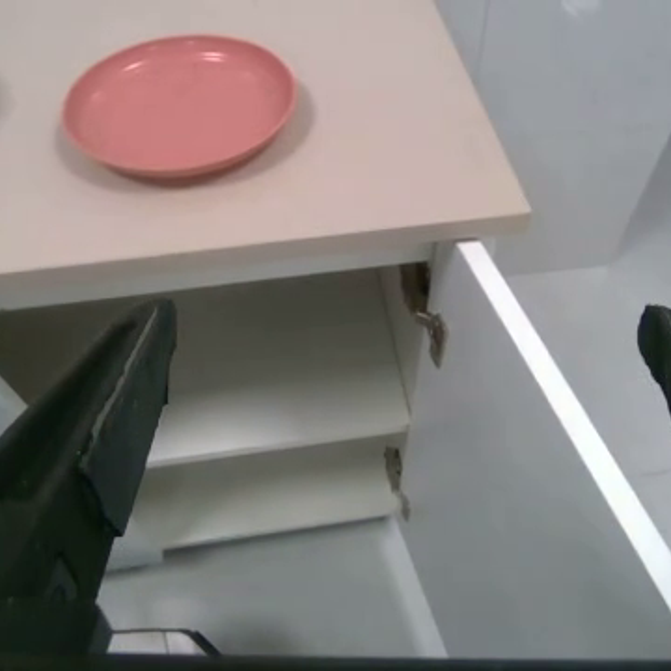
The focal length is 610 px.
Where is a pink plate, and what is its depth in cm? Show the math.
Pixel: (176, 109)
Opposite edges: (66, 106), (293, 106)
Span in pixels = 293 - 66 = 227 px
Real span ≈ 17.4 cm
Distance = focal length × real span / span in pixels = 610 × 17.4 / 227 = 46.8 cm
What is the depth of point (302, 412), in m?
0.760
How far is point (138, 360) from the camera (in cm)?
10.1
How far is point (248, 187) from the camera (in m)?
0.442
